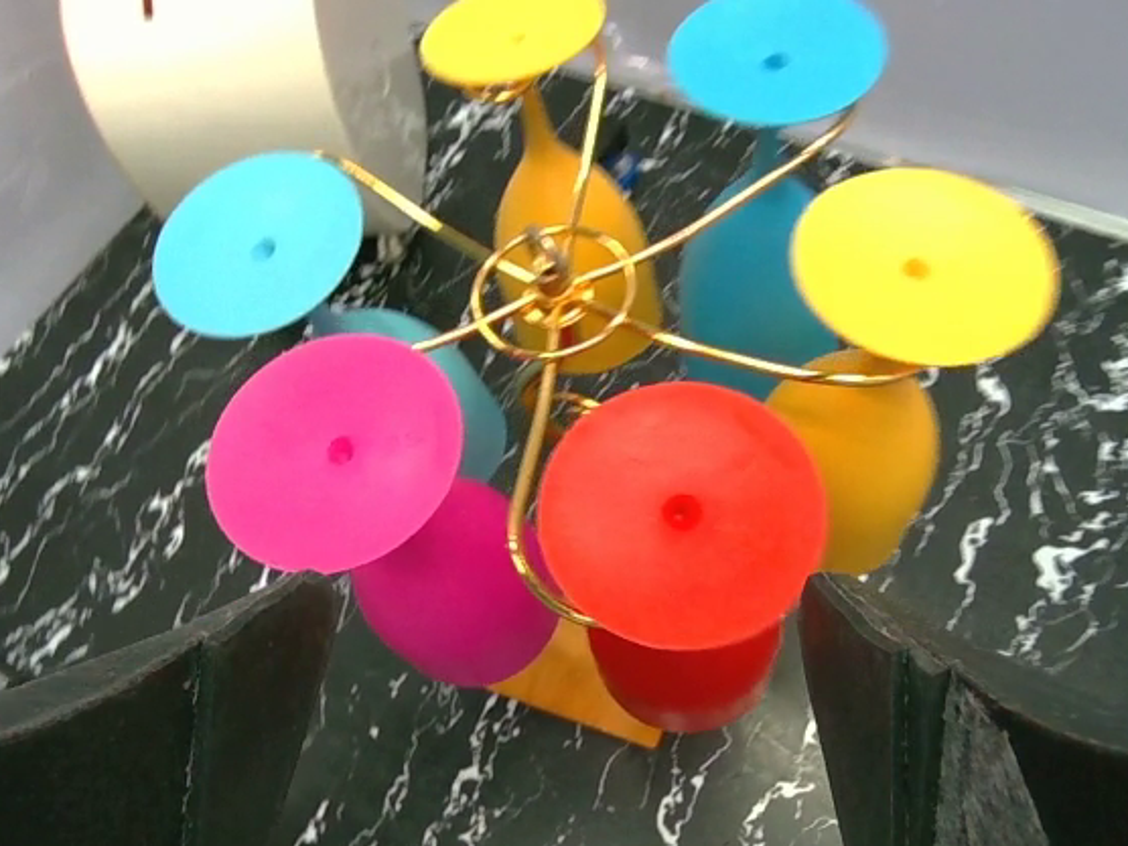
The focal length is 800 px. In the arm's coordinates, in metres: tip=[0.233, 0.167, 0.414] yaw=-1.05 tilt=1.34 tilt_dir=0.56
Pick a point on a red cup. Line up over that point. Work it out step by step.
Red cup: pixel (684, 690)
Spot straight below the gripper: (679, 797)
Offset right in the picture: about 0.015 m
Offset up in the picture: about 0.014 m
Picture right, in the arm's axes = (cos(yaw), sin(yaw)) = (cos(-1.05), sin(-1.05)) = (0.498, -0.867)
Picture up, in the arm's axes = (-sin(yaw), cos(yaw)) = (0.867, 0.498)
Move = offset right * picture right + offset up * picture up = 0.015 * (0.498, -0.867) + 0.014 * (0.867, 0.498) = (0.020, -0.006) m
Goal = tip + move = (0.233, 0.167) + (0.020, -0.006) = (0.253, 0.161) m
Length of the move = sqrt(0.020^2 + (-0.006)^2) = 0.021 m
Already lined up (within 0.02 m)? 0.021 >= 0.02, so no
